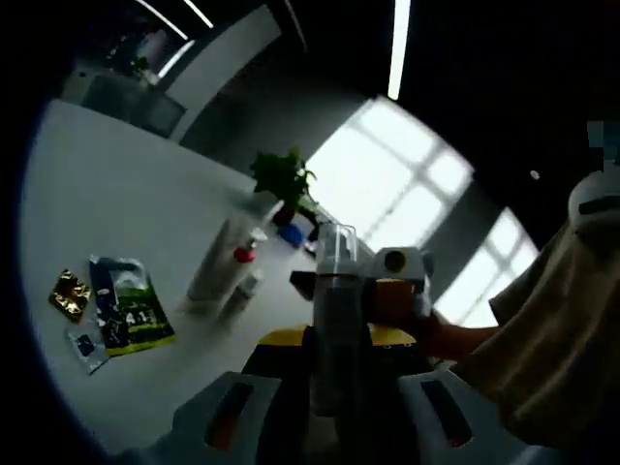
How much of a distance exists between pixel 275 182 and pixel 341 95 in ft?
6.972

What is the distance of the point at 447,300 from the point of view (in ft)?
7.193

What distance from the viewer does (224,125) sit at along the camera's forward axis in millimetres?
2397

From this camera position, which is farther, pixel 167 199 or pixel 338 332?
pixel 167 199

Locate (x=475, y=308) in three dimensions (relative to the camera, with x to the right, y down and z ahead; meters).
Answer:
(1.943, 0.938, 2.131)

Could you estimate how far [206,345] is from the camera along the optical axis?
238 millimetres

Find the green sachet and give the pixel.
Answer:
(131, 308)

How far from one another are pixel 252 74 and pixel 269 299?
3495 millimetres

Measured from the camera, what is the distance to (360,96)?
7.293 feet

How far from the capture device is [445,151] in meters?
2.135

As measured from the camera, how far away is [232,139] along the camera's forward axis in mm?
2408

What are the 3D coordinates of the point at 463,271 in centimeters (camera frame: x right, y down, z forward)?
(166.7, 41.6, 215.4)

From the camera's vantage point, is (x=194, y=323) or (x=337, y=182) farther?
(x=337, y=182)

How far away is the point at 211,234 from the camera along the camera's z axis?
502mm

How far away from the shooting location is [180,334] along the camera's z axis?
21.3 centimetres

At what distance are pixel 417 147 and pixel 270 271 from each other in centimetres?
235.2

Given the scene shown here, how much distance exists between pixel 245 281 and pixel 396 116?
8.784 ft

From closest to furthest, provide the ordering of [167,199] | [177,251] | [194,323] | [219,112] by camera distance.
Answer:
[194,323], [177,251], [167,199], [219,112]
